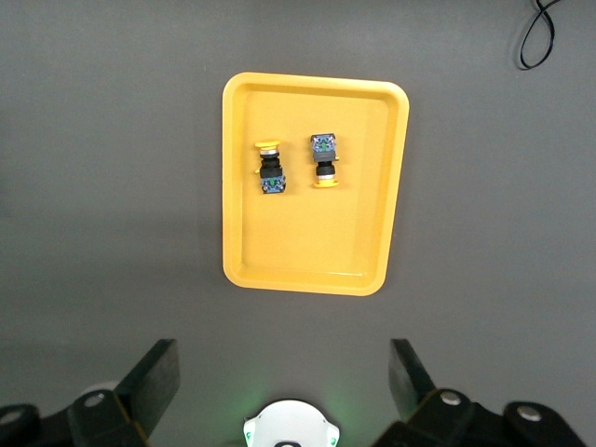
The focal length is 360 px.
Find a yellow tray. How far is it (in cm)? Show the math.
Pixel: (307, 237)
Endpoints: (302, 291), (317, 77)
Size in pixels = √((317 − 302)² + (291 − 77)²) = 215 px
Physical size ≈ 33.4 cm
Distance = focal length × physical size / size in pixels = 360 × 33.4 / 215 = 55.9 cm
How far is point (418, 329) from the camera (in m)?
0.643
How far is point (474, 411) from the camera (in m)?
0.099
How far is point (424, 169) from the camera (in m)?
0.560
